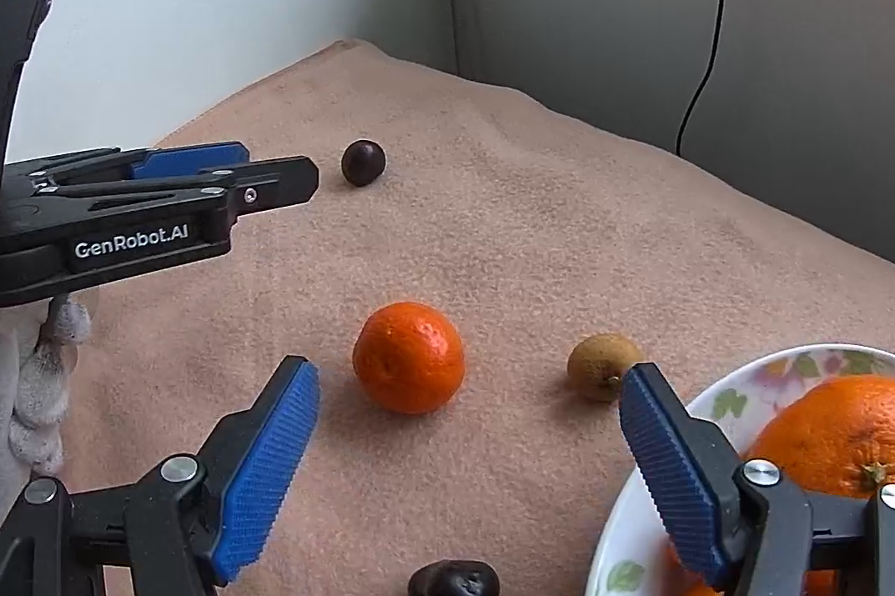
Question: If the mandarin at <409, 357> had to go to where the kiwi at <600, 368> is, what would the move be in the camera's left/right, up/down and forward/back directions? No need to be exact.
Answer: 7 centimeters right, 1 centimeter down and 0 centimeters forward.

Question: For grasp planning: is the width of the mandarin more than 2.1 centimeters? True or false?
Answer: True.

